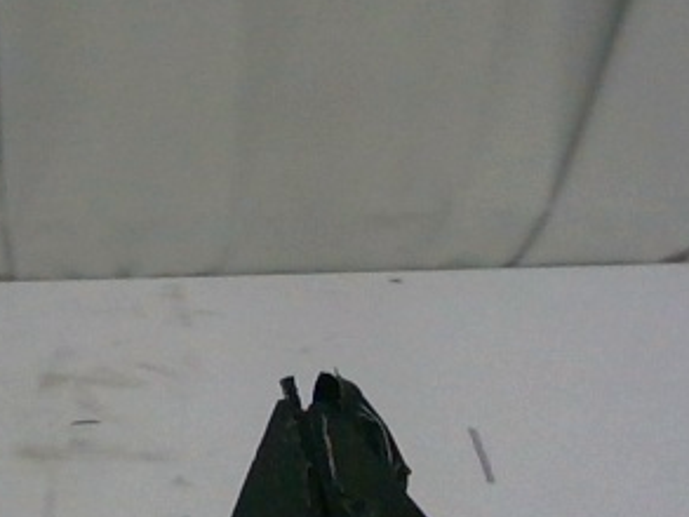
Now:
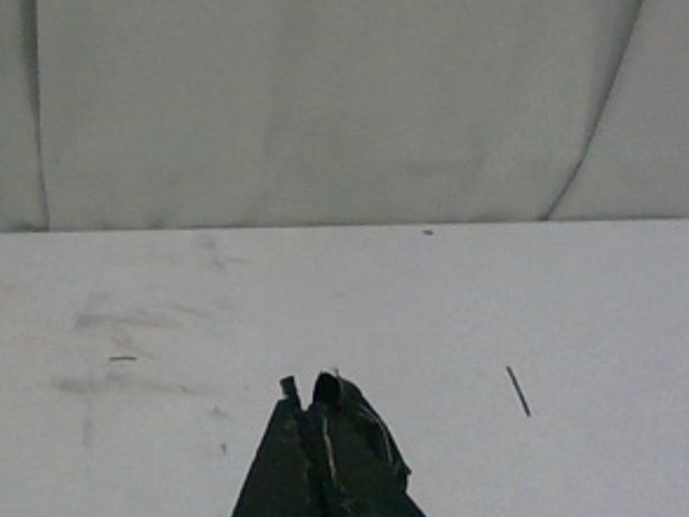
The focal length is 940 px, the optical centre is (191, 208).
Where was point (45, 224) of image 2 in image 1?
[11, 273]
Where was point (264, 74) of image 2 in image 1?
[229, 129]
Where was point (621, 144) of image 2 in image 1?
[589, 194]
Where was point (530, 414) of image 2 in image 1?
[494, 479]
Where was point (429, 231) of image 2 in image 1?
[397, 278]
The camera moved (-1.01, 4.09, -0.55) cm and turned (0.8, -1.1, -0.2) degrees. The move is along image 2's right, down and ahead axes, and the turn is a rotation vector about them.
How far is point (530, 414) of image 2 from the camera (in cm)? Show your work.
Same point in image 1: (494, 479)
Lens distortion: small
Without the rotation = (494, 479) rotated by (-0.8, 1.1, 0.2) degrees = (514, 496)
Parallax in y = 496 − 414 = 82 px
Pixels from centre = 496 − 208 = 288 px
Depth = (focal length × move down − pixels from centre × move ahead) / parallax = (940 × 4.09 − 288 × (-0.55)) / 82 = (3844.6 − (-158.4)) / 82 = 4003 / 82 = 48.8 cm
